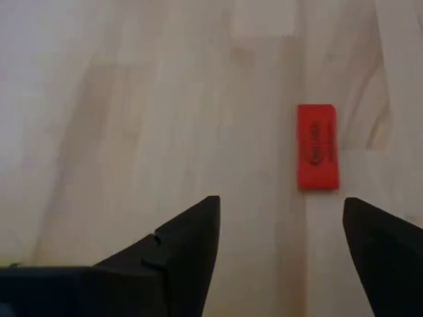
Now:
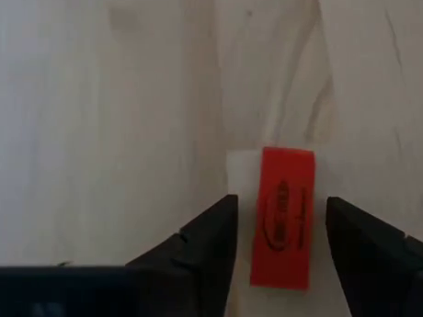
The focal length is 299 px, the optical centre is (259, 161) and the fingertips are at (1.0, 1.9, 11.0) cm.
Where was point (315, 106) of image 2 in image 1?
[375, 124]
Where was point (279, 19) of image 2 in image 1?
[351, 62]
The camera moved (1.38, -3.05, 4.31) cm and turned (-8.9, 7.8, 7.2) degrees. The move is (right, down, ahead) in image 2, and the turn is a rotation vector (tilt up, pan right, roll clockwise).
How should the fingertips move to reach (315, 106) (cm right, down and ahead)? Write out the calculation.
Match in image 1: (375, 124)
Lens distortion: small
Corrected for the turn = (375, 124) rotated by (8.9, -7.8, -7.2) degrees = (325, 66)
Shift in y = 66 − 106 = -40 px
Pixels from centre = 66 − 161 = -95 px
Depth = (focal length × move down − pixels from centre × move ahead) / shift = (299 × (-3.05) − (-95) × 4.31) / (-40) = (-911.95 − (-409.45)) / (-40) = -502.5 / (-40) = 12.6 cm
Right of the camera = (x − centre x) × depth / focal length = (315 − 259) × 12.6 / 299 = 2.4 cm
Down from the camera = (y − centre y) × depth / focal length = (106 − 161) × 12.6 / 299 = -2.3 cm
Offset = (right, down, depth) − fingertips = (2.4, -2.3, 12.6) − (1.0, 1.9, 11.0) = (1.4, -4.2, 1.6) cm
Between the fingers? no
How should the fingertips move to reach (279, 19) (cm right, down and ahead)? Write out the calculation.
Match in image 1: (351, 62)
Lens distortion: small, but the point shifts too little to triangulate reliably
Estimated depth ≈ 13.7 cm
Right of the camera = (x − centre x) × depth / focal length = (279 − 259) × 13.7 / 299 = 0.9 cm
Down from the camera = (y − centre y) × depth / focal length = (19 − 161) × 13.7 / 299 = -6.5 cm
Offset = (right, down, depth) − fingertips = (0.9, -6.5, 13.7) − (1.0, 1.9, 11.0) = (-0.1, -8.4, 2.7) cm
Between the fingers? no
